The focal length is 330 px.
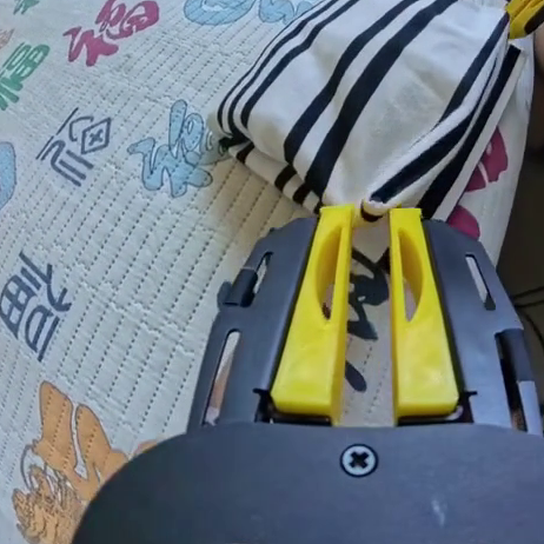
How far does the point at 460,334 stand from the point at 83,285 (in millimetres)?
246

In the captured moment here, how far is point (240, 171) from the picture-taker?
24.6 cm

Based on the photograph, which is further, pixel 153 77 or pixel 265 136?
pixel 153 77

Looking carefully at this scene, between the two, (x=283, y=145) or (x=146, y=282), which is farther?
(x=146, y=282)

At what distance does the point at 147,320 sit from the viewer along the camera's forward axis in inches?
8.85

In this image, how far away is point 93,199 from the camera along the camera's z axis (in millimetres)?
249

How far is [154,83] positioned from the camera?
272mm

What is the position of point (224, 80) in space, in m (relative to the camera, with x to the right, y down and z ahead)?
(-0.051, -0.167, 0.269)

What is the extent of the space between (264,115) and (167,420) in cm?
20.0

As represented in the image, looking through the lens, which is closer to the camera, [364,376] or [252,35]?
[364,376]

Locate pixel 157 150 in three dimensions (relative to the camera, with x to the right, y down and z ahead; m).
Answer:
(-0.097, -0.093, 0.255)

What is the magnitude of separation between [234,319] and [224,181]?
0.586ft

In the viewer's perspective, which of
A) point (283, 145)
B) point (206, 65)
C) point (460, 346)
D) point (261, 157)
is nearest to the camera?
point (460, 346)

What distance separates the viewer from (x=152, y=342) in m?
0.222

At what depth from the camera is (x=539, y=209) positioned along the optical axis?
74.5 centimetres

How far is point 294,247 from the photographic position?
0.101 metres

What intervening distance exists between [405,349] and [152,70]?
32.8cm

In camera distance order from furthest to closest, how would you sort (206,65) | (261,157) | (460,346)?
(206,65)
(261,157)
(460,346)

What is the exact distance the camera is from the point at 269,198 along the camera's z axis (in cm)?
24.0

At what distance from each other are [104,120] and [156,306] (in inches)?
6.87

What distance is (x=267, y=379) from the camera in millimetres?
74

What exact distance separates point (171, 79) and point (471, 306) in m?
0.308

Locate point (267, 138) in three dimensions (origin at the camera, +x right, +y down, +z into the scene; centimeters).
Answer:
(-0.5, -7.7, 18.6)
